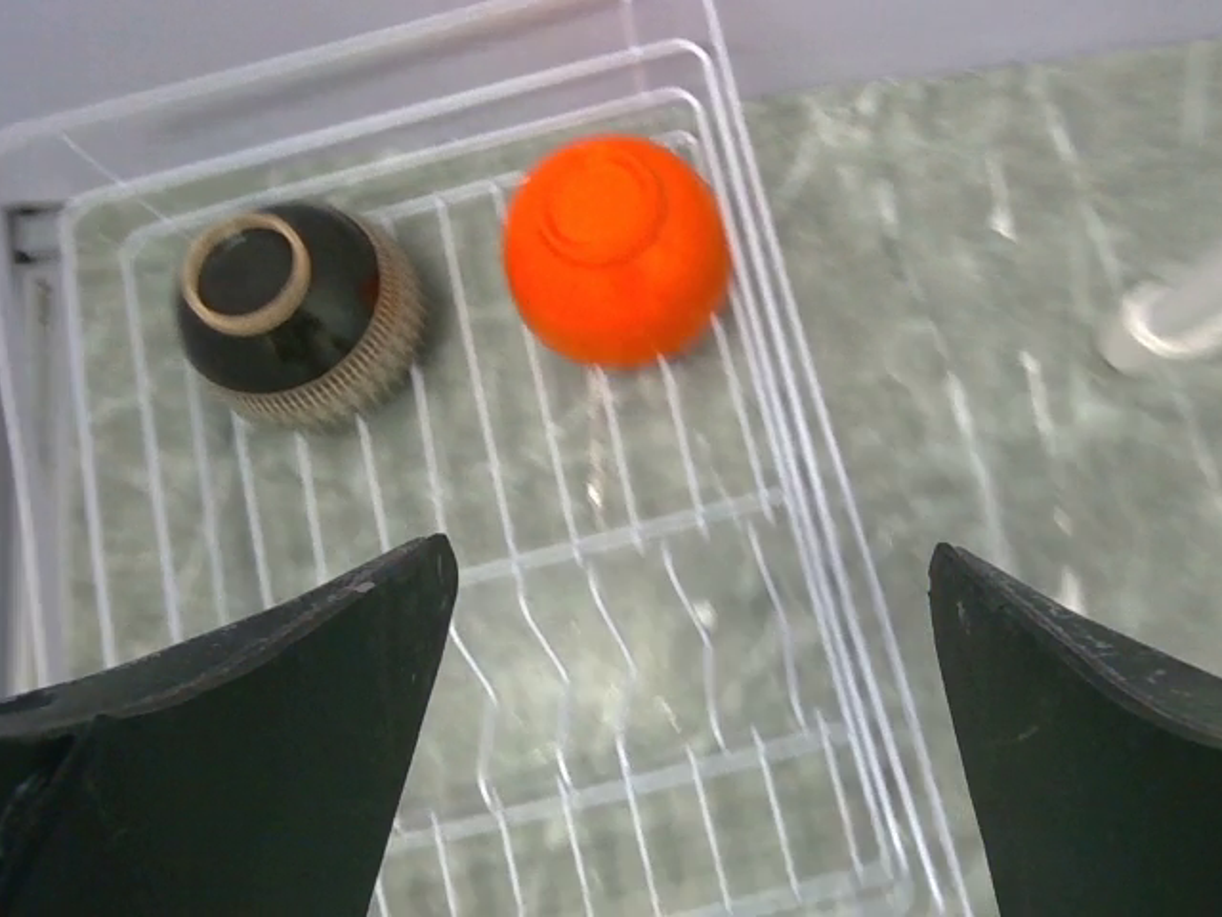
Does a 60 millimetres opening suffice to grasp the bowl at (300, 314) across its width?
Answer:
No.
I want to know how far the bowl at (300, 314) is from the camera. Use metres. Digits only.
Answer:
0.355
